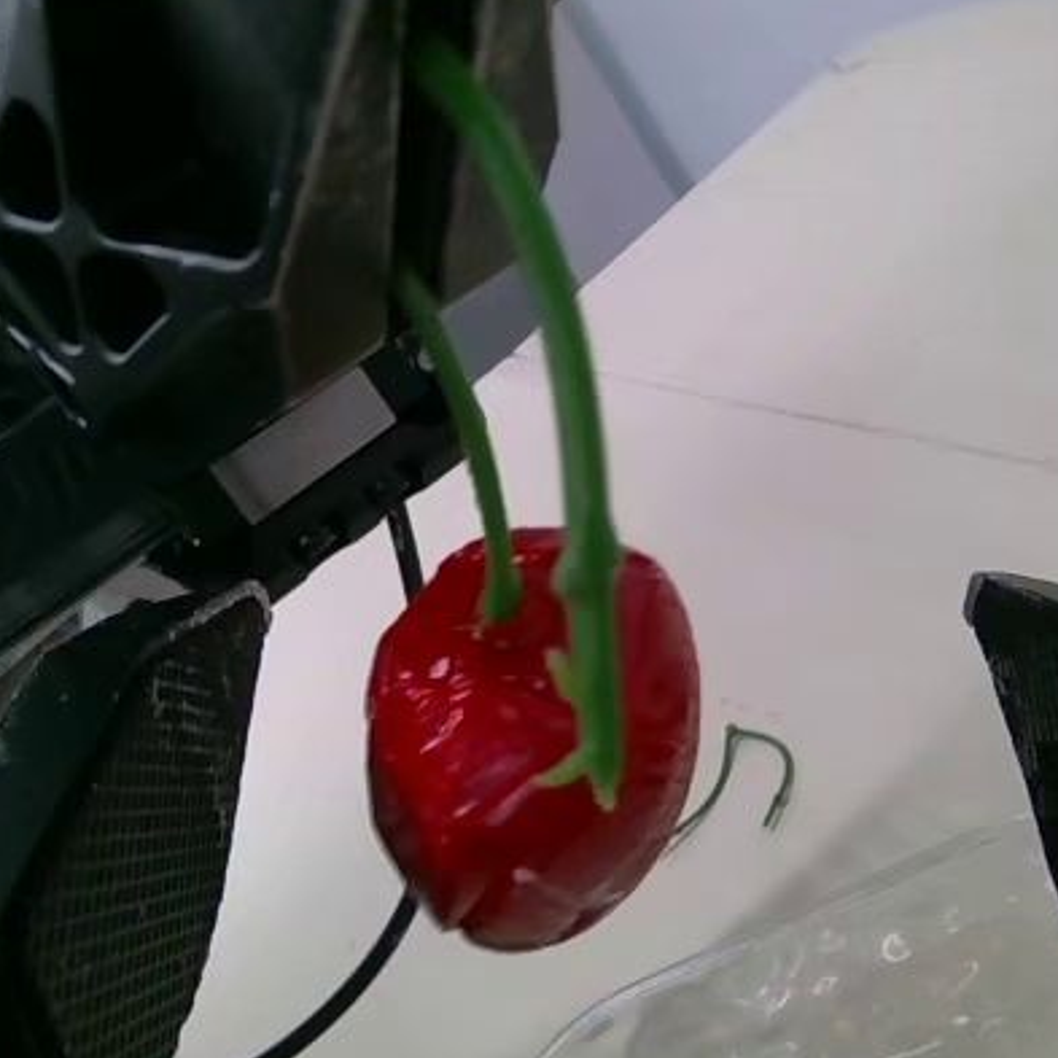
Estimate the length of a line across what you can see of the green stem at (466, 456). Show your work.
True span ≈ 2.8 cm
Endpoints: (420, 280), (510, 618)
Span in pixels = sqrt((510 - 420)^2 + (618 - 280)^2) = 350 px
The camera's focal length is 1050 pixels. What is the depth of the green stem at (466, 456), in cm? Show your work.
Depth = focal length * true span / span in pixels = 1050 * 2.8 / 350 = 8.4 cm
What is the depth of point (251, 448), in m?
0.107
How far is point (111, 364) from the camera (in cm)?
7.5
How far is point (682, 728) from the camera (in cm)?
8.6
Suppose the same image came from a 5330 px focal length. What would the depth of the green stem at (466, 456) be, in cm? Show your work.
Depth = focal length * true span / span in pixels = 5330 * 2.8 / 350 = 42.6 cm
